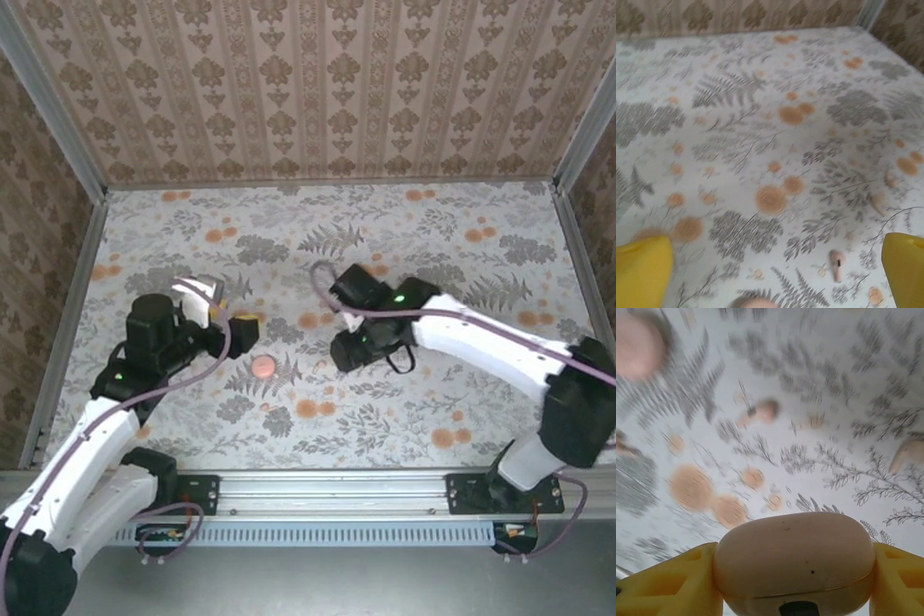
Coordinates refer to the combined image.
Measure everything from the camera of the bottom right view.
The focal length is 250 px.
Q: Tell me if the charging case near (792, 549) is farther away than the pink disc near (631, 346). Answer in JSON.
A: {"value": false}
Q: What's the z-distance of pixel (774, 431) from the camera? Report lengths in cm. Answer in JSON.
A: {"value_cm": 20.2}
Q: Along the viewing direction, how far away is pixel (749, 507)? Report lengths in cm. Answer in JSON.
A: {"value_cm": 21.8}
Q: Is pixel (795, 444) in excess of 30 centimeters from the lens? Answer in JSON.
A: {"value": false}
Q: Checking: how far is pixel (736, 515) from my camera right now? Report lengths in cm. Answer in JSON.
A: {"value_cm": 22.2}
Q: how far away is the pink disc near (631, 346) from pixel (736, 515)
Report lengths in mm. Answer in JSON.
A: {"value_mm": 156}
